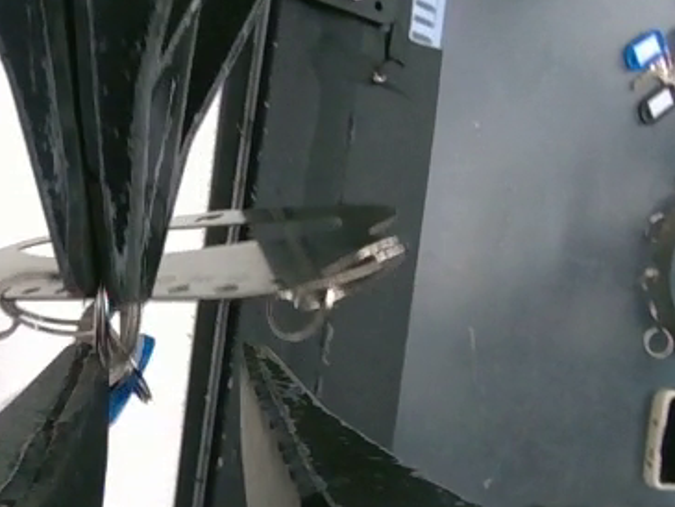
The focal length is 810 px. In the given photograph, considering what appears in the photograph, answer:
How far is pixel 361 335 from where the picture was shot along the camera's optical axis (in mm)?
504

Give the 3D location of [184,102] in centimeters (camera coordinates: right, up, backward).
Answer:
(-2.5, 2.4, -12.6)

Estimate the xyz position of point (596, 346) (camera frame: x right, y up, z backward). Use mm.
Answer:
(191, -71, -655)

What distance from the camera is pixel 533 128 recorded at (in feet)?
1.978

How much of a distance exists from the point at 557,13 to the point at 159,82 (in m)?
0.556

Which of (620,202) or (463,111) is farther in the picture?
(620,202)

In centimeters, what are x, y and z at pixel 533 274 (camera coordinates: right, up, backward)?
(13.5, -1.5, -60.7)

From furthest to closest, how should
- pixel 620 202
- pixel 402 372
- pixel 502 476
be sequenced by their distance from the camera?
pixel 620 202
pixel 502 476
pixel 402 372

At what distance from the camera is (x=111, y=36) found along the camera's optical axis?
3.82 inches

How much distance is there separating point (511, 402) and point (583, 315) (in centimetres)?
9.7

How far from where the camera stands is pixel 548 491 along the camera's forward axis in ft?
2.056

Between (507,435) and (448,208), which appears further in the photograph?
(507,435)

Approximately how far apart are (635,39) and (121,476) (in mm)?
517

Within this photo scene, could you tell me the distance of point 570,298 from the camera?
2.079 feet

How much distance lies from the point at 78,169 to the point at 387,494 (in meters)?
0.061

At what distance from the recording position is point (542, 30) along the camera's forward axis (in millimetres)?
608

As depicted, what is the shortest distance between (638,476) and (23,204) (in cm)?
54.7

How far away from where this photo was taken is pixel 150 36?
99 mm

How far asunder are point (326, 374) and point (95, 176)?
389 mm

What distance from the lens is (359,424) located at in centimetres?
50.5

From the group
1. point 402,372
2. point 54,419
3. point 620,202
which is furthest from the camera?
point 620,202

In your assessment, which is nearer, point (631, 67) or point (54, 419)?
point (54, 419)

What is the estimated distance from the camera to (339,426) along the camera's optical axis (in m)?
0.103
